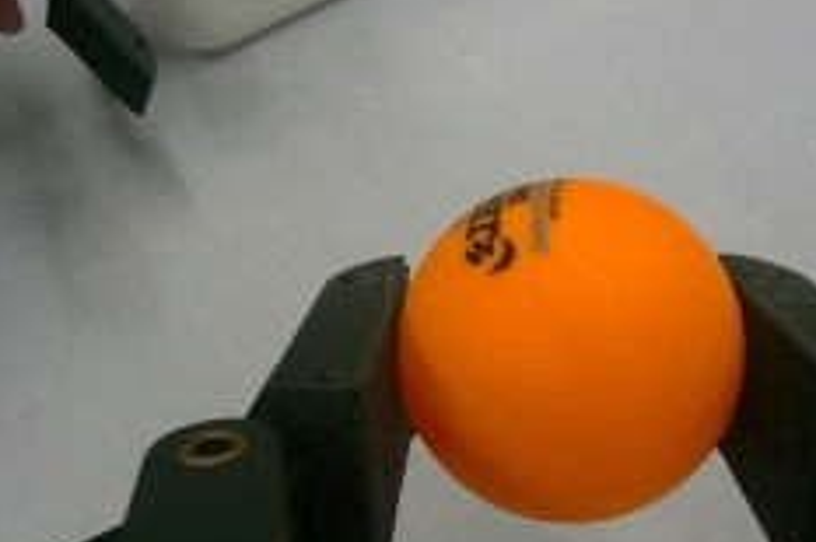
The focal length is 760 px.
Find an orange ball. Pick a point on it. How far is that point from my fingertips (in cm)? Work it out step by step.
Where the fingertips would meet: at (566, 393), depth: about 11.2 cm
Orange ball: at (572, 337), depth: about 8.0 cm
Ahead = object depth - fingertip depth = 8.0 - 11.2 = -3.2 cm
Right of the fingertips: about -0.2 cm
Down from the fingertips: about -0.8 cm
Distance = sqrt(ahead^2 + right^2 + down^2) = sqrt((-3.2)^2 + (-0.2)^2 + (-0.8)^2) = 3.3 cm
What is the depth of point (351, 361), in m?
0.080
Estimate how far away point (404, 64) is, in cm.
27.5
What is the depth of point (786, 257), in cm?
20.0
